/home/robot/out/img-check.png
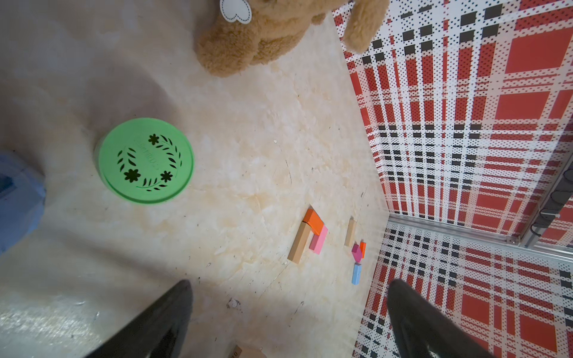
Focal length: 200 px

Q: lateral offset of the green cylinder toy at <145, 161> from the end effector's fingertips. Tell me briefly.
Close to 11.6 cm left.
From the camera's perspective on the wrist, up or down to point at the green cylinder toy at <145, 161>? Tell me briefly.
Nudge it up.
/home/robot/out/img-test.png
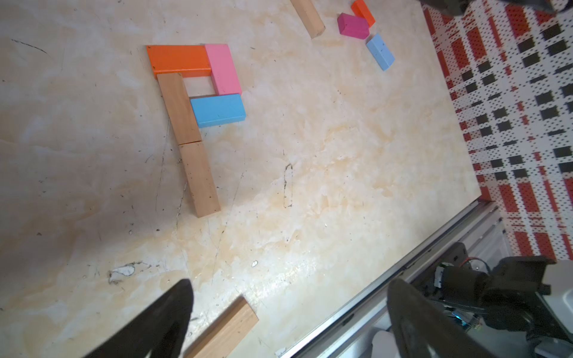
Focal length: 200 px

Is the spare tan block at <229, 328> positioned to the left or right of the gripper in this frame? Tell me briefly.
My answer: left.
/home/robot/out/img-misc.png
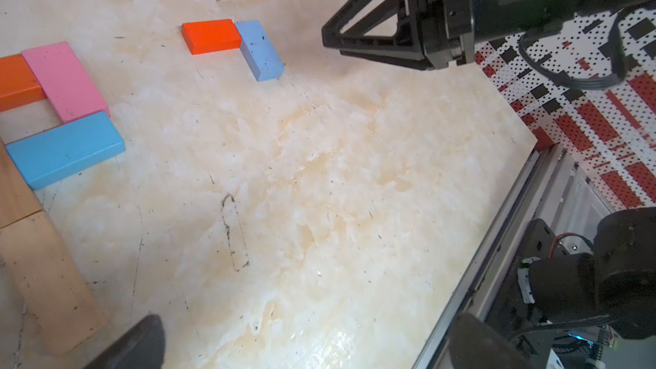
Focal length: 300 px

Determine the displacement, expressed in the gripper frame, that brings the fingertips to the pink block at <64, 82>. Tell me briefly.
Move 17.3 cm left, 4.2 cm up and 15.0 cm forward.
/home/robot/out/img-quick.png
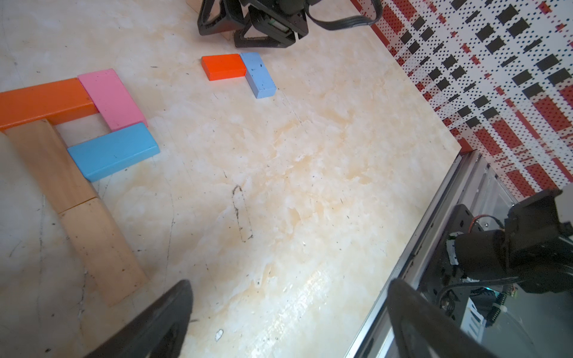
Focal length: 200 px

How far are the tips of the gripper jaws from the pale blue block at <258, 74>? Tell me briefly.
That's about 25.5 cm.
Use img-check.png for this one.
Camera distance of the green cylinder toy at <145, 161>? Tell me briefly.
Close to 16.2 cm.
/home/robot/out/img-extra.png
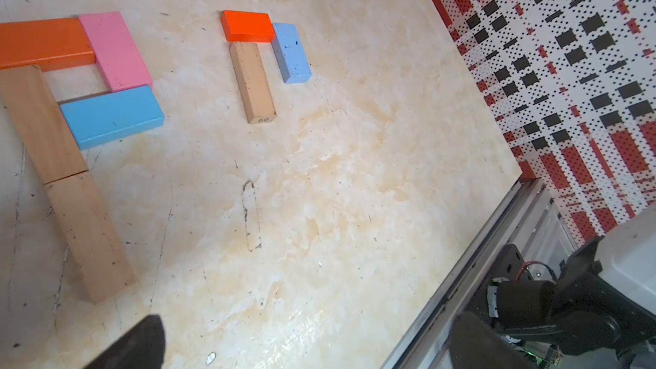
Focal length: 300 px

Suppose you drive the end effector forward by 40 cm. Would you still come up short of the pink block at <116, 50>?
No.
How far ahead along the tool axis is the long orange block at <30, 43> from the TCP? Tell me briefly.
14.7 cm along the approach axis.
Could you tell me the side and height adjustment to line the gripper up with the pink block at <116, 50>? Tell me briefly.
14.4 cm left and 5.9 cm up to line up with the pink block at <116, 50>.
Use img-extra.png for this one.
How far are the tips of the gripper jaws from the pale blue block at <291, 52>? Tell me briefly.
Roughly 27.3 cm.
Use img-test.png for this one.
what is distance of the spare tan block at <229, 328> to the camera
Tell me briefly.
20.9 cm.
